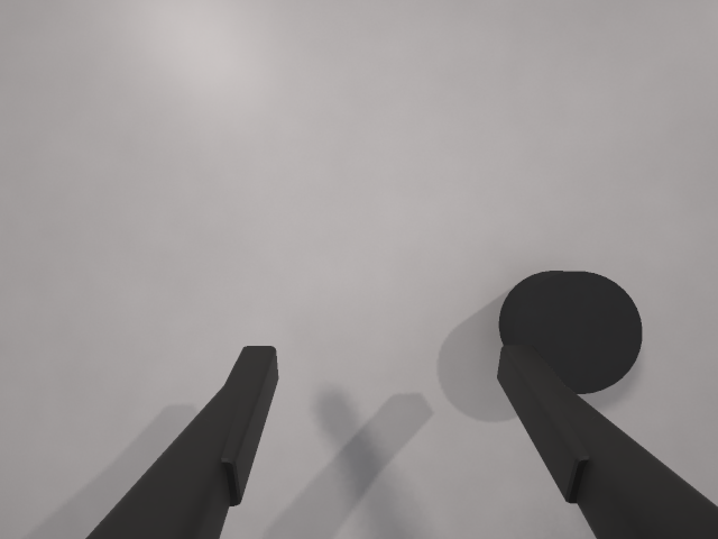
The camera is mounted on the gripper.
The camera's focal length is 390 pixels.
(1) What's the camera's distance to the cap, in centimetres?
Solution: around 12.3 cm
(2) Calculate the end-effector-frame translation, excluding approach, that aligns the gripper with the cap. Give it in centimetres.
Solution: 6.0 cm right; 0.9 cm up
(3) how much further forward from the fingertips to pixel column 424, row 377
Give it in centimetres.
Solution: around 2.0 cm
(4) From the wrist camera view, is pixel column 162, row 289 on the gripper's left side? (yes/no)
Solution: yes
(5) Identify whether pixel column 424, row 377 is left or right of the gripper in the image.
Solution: right
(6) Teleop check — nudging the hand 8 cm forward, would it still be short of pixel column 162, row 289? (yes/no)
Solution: no
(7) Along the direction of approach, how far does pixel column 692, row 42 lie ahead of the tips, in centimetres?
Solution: around 5.4 cm
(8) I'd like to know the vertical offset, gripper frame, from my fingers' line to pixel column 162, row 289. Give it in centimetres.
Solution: 0.8 cm up
